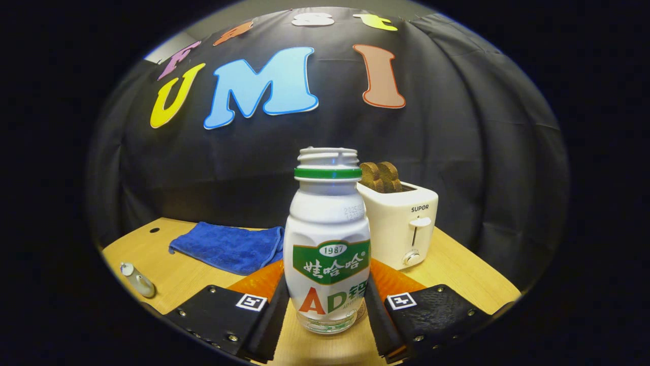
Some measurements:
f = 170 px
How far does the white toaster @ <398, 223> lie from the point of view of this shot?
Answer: The distance between the lens and the white toaster @ <398, 223> is 21.2 centimeters.
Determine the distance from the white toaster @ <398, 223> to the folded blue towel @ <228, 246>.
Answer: A straight line from the white toaster @ <398, 223> to the folded blue towel @ <228, 246> would be 35.7 centimeters long.
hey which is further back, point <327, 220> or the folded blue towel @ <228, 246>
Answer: Of point <327, 220> and the folded blue towel @ <228, 246>, the more distant from the viewpoint is the folded blue towel @ <228, 246>.
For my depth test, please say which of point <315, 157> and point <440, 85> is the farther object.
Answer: Of point <315, 157> and point <440, 85>, the one sitting further away is point <440, 85>.
